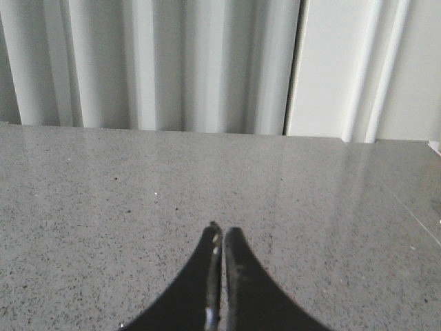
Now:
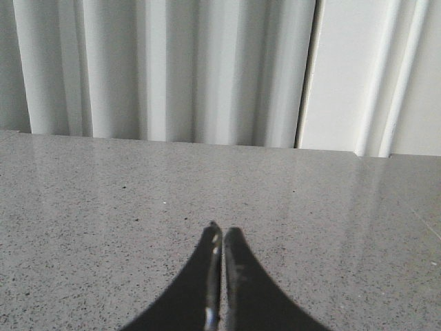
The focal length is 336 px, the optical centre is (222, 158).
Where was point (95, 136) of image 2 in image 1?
[85, 126]
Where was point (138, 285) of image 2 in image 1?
[131, 276]
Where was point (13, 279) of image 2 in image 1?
[10, 273]
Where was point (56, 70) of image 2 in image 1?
[43, 60]
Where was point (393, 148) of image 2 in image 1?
[378, 134]
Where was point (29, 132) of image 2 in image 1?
[18, 123]
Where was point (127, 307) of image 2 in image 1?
[121, 296]
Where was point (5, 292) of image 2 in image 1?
[4, 285]
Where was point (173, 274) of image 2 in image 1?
[165, 264]
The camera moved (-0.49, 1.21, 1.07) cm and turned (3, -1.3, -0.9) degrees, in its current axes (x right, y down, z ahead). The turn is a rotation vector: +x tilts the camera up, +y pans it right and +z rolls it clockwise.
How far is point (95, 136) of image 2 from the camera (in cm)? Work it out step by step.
Same point in image 1: (85, 126)
Lens distortion: small
With the camera's turn undone = (85, 126) rotated by (-3, 1.3, 0.9) degrees = (95, 142)
Shift in y = 142 - 136 = 6 px, too small to triangulate
Estimated depth: about 70.0 cm
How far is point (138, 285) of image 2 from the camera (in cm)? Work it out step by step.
Same point in image 1: (131, 276)
Lens distortion: small
With the camera's turn undone = (131, 276) rotated by (-3, 1.3, 0.9) degrees = (135, 294)
Shift in y = 294 - 285 = 9 px, too small to triangulate
Estimated depth: about 31.6 cm
